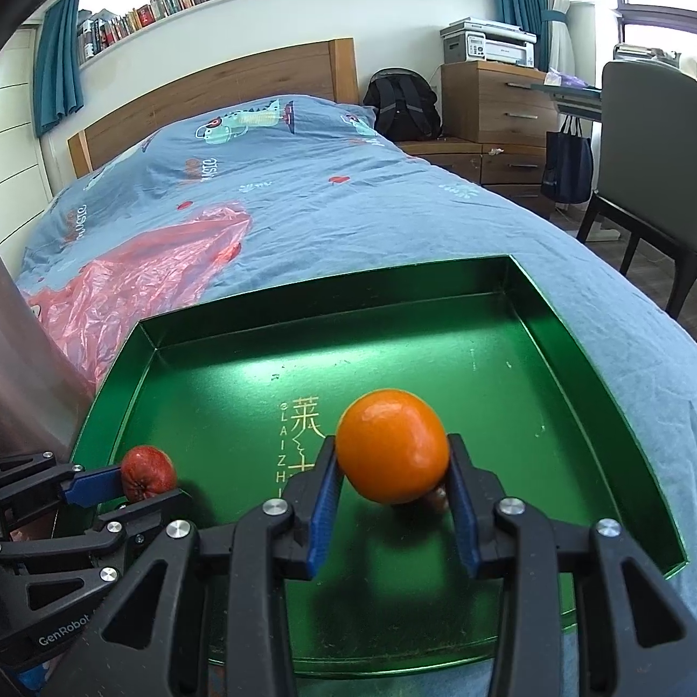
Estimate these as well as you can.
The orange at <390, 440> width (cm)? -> ~3.5 cm
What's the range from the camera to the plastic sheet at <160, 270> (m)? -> ~0.323 m
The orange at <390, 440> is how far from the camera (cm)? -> ~9.6 cm
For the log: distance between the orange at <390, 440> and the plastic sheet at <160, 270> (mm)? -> ~385 mm
